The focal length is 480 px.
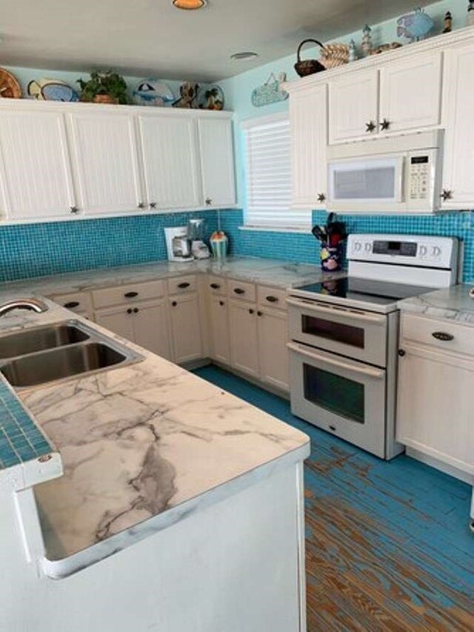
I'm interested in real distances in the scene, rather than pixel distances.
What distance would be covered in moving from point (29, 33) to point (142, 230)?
5.81 ft

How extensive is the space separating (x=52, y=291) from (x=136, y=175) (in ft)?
3.86

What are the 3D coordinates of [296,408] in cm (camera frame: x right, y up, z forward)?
(40, -62, 321)

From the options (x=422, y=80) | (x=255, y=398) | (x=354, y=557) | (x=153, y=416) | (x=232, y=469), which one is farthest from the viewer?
(x=255, y=398)

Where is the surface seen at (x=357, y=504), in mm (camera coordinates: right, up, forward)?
(590, -923, 2367)

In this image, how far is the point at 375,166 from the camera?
2705 millimetres

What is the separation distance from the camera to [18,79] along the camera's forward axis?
11.4 ft

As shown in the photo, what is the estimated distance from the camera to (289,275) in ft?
11.3

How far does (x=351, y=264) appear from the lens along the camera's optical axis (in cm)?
326

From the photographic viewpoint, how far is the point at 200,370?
166 inches

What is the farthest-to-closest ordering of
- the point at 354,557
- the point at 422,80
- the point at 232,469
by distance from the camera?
the point at 422,80 → the point at 354,557 → the point at 232,469

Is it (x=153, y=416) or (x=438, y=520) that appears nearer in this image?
(x=153, y=416)

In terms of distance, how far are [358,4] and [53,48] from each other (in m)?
1.87

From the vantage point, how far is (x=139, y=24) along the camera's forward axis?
2688mm

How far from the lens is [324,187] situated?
122 inches

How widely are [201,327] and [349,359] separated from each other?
164cm

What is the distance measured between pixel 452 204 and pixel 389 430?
1.23m

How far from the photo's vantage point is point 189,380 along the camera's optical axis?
1.55 meters

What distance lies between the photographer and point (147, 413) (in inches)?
52.4

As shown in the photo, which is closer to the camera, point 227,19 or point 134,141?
point 227,19

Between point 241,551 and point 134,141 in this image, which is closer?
point 241,551

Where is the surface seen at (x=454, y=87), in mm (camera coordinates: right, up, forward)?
(1041, 1096, 2311)

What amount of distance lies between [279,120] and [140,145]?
1109 millimetres
